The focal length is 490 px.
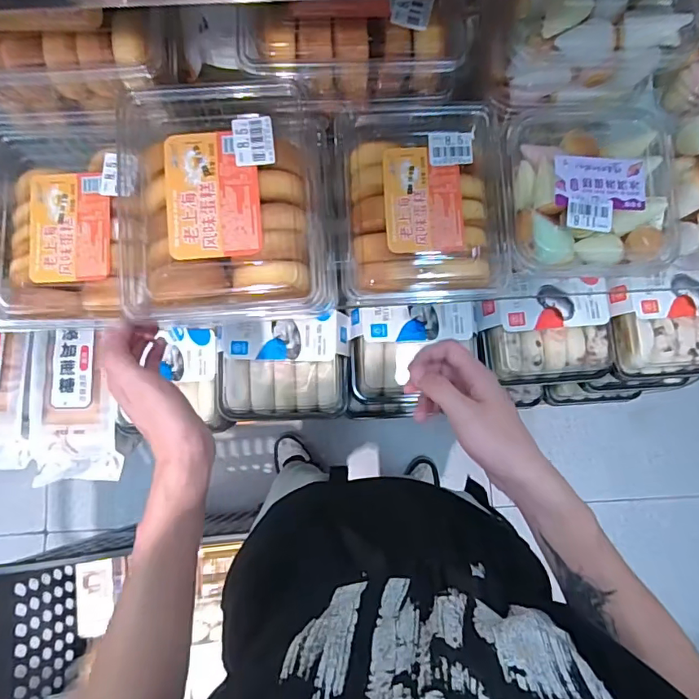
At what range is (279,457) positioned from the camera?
1.27m

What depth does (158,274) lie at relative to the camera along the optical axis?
37.2 cm

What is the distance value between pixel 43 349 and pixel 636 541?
1.51 meters

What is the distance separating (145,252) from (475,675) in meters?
0.35

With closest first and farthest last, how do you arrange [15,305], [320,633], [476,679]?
[476,679]
[320,633]
[15,305]

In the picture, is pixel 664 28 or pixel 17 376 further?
pixel 17 376

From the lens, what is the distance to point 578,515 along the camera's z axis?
34.6 cm

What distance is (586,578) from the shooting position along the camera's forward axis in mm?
348

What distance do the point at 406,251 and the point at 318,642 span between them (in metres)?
0.31

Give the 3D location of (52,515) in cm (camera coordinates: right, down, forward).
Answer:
(-77.5, 43.2, 129.0)

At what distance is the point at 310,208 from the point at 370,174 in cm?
9.6

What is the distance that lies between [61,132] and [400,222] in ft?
1.11

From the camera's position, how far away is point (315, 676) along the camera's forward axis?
281 millimetres

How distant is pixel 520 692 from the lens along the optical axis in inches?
10.63

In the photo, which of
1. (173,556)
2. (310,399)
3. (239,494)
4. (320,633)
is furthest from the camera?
(239,494)

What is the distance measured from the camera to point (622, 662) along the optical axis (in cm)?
30.7

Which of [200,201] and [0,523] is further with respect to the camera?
[0,523]

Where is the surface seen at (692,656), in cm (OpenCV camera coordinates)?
(23.8, 21.3, 34.3)

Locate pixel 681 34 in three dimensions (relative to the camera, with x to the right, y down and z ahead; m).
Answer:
(0.262, -0.249, 0.391)

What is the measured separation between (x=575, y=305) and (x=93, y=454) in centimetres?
65.7

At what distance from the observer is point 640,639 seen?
33.8 cm

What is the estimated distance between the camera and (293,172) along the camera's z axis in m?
0.39

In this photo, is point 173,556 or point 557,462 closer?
point 173,556
